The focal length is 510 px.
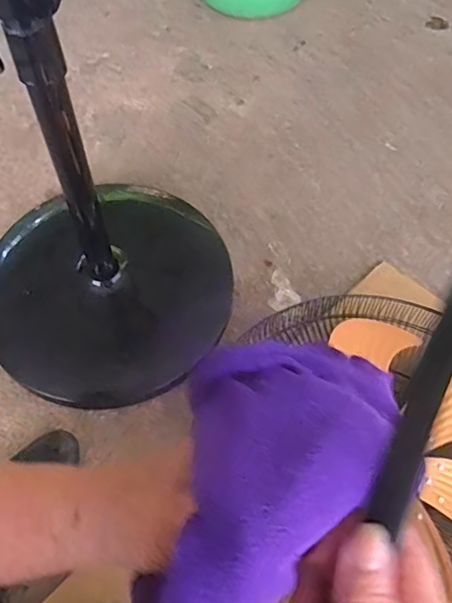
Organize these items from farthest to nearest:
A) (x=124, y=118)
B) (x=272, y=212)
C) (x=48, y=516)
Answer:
(x=124, y=118) → (x=272, y=212) → (x=48, y=516)

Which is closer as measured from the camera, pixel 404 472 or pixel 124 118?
pixel 404 472

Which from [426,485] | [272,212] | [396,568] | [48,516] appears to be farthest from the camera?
[272,212]

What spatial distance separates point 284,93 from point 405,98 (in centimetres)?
26.8

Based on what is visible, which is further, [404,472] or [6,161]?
[6,161]

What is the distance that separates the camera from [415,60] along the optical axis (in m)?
1.22

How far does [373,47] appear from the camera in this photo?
124.1 cm

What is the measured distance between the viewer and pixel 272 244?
3.076ft

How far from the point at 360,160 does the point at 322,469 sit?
94.3 cm

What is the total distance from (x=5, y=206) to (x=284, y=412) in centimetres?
92.2

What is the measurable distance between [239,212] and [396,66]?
0.58 metres

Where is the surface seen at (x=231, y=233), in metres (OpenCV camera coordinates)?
(0.010, -0.128, 0.954)

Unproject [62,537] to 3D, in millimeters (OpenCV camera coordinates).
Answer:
(-74, 107, 234)

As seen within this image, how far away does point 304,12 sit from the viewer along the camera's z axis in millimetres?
1287

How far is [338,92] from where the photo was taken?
3.759ft

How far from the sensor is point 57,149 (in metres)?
0.58

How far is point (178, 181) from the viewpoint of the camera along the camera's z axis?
3.363ft

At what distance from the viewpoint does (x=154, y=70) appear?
117.9cm

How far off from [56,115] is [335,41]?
0.94 metres

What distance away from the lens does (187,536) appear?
173 mm

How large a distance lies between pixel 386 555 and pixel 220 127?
3.321ft

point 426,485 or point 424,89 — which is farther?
point 424,89

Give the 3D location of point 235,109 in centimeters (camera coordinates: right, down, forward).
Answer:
(2.0, -42.9, 112.3)
